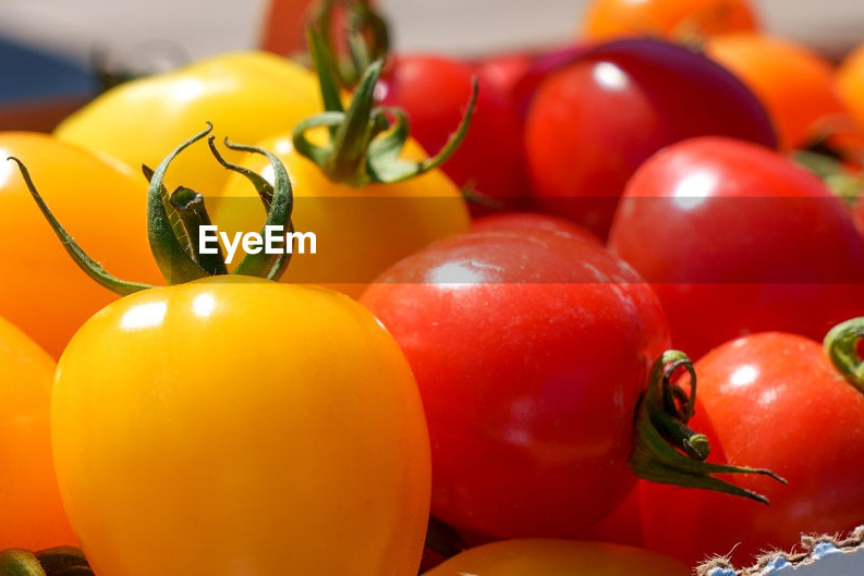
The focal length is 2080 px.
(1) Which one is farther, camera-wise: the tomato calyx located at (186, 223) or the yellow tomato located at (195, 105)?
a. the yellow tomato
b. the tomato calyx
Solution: a. the yellow tomato
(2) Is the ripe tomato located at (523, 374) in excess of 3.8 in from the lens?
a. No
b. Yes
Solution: b. Yes
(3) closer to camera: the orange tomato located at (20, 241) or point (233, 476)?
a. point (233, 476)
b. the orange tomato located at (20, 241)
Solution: a. point (233, 476)
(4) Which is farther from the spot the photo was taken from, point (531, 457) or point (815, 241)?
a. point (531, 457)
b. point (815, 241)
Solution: b. point (815, 241)
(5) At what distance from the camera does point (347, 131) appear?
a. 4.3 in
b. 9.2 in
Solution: b. 9.2 in
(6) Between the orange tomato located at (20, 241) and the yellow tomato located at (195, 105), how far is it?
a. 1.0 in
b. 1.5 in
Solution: b. 1.5 in
